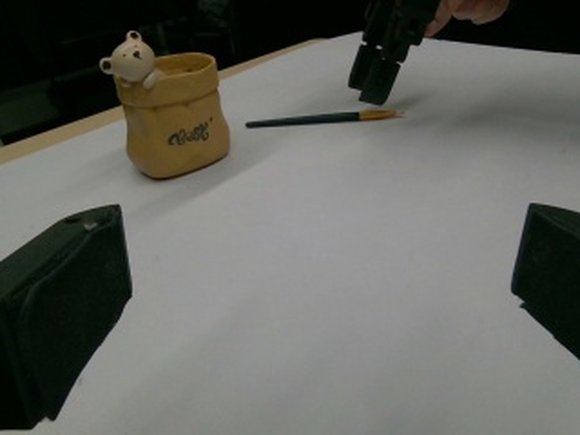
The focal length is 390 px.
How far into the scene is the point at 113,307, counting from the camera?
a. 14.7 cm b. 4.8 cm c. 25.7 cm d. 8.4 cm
d
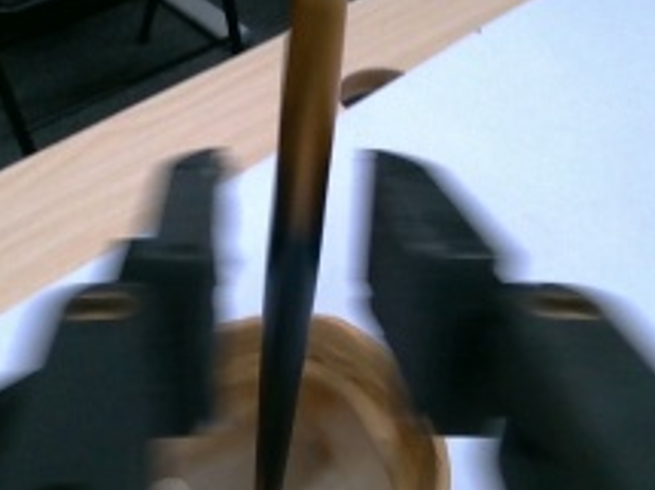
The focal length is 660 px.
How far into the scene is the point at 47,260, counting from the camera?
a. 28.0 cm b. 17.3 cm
a
